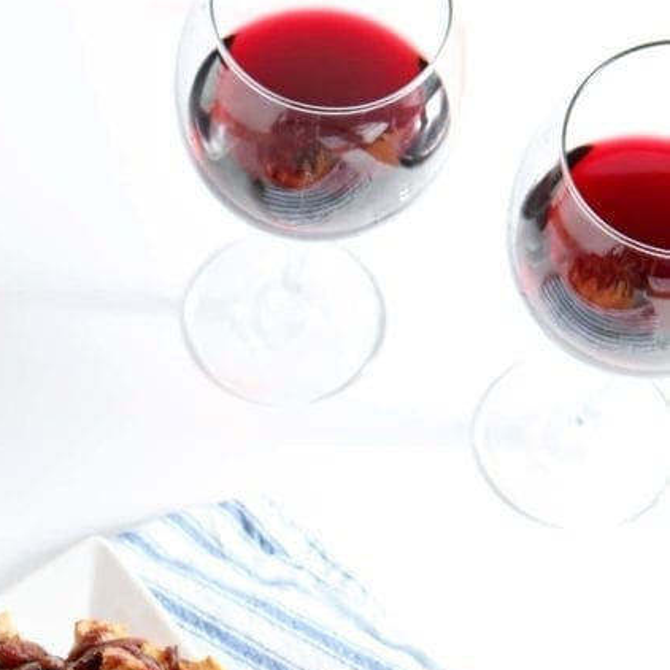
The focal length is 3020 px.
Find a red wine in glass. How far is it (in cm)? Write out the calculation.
Location: (316, 123)
Opposite edges: (192, 126), (450, 116)
Apparent span = √((450 - 192)² + (126 - 116)²) = 258 px
True span ≈ 8.2 cm
Distance from the camera = focal length · true span / apparent span = 3020 · 8.2 / 258 = 96.0 cm
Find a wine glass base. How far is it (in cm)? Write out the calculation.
Location: (283, 321)
Opposite edges: (183, 318), (383, 323)
Apparent span = √((383 - 183)² + (323 - 318)²) = 200 px
True span ≈ 7.2 cm
Distance from the camera = focal length · true span / apparent span = 3020 · 7.2 / 200 = 108.7 cm
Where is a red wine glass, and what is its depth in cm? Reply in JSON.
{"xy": [310, 138], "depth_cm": 93.7}
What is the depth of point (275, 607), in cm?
102.5
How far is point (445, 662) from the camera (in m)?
1.042
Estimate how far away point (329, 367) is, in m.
1.085
